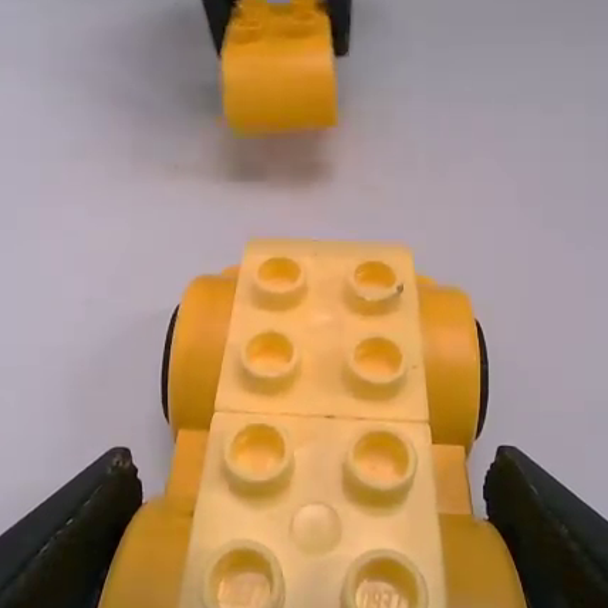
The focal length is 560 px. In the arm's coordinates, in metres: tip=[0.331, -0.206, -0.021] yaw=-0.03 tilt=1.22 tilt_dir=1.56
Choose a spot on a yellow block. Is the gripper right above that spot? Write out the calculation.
Yellow block: pixel (276, 51)
Spot straight below the gripper: (304, 481)
Error right in the image ≈ -0.006 m
Error up in the image ≈ 0.115 m
Image right, in the arm's axes = (cos(yaw), sin(yaw)) = (cos(-0.03), sin(-0.03)) = (1.000, -0.030)
Image up, in the arm's axes = (-sin(yaw), cos(yaw)) = (0.030, 1.000)
Move = error right × image right + error up × image up = -0.006 × (1.000, -0.030) + 0.115 × (0.030, 1.000) = (-0.003, 0.115) m
New position = tip + move = (0.331, -0.206) + (-0.003, 0.115) = (0.328, -0.091) m
Length of the move = √((-0.003)² + 0.115²) = 0.115 m
Lined up (within 0.02 m)? 0.115 ≥ 0.02, so no
